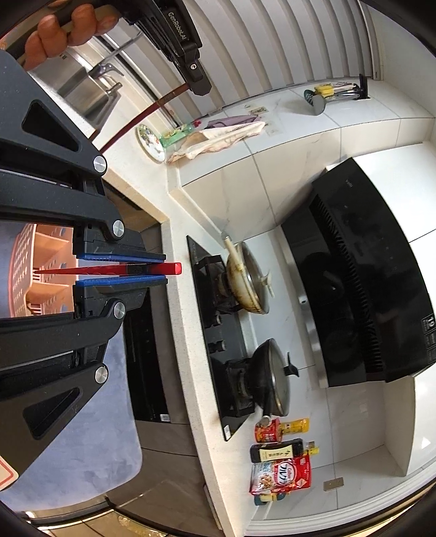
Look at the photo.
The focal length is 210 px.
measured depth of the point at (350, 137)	0.587 m
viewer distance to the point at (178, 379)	0.533 m
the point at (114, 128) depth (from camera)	0.523 m
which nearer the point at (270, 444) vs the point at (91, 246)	the point at (91, 246)
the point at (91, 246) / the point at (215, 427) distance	0.641 m
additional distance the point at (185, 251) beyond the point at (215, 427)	0.255 m
